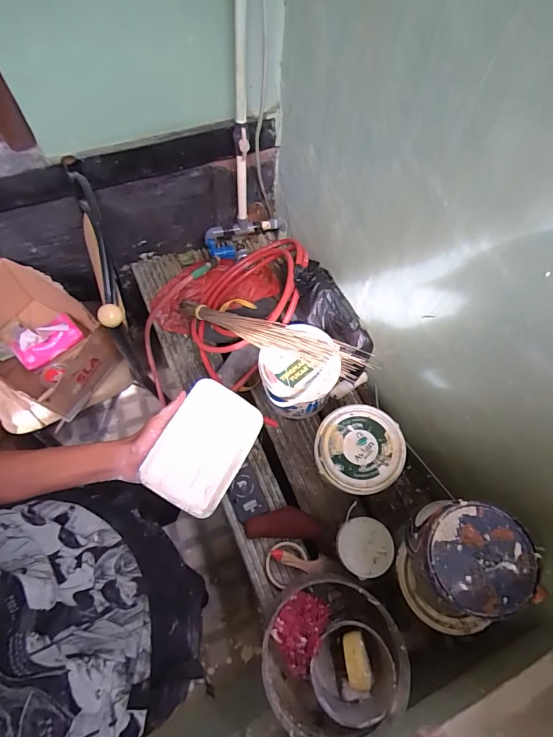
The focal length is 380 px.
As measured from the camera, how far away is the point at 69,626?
32.5 cm

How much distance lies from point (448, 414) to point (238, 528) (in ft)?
1.795

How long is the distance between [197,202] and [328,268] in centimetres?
42.8

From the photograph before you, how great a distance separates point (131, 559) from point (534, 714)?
25.26 inches

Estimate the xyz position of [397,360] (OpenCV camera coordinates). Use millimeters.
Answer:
(275, -18, 867)

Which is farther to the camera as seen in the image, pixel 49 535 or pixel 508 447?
pixel 508 447

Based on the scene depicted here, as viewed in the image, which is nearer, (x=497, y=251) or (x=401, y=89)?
(x=497, y=251)

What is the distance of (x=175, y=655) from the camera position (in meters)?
0.455

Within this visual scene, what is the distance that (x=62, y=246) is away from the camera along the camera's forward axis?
40.02 inches

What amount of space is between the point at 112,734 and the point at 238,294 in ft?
3.359

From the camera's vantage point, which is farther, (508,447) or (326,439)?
(326,439)

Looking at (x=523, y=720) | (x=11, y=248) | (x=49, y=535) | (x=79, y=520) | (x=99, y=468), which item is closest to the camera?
(x=49, y=535)

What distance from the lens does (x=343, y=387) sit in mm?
1018

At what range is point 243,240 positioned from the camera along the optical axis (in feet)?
4.046

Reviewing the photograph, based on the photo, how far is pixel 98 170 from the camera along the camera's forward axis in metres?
0.852

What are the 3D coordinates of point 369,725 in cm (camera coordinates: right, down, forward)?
(15.4, 59.3, 63.5)

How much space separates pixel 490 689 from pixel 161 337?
101.4 cm

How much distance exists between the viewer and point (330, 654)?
781 mm

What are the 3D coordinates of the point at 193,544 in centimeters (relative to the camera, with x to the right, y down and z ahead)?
(-30.6, 64.7, 140.3)

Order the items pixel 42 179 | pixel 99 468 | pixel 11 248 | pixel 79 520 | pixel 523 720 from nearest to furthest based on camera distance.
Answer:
pixel 79 520
pixel 99 468
pixel 523 720
pixel 42 179
pixel 11 248

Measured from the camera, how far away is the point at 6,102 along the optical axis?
705mm

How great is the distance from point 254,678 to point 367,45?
1716mm

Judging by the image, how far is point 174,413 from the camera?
0.548 metres
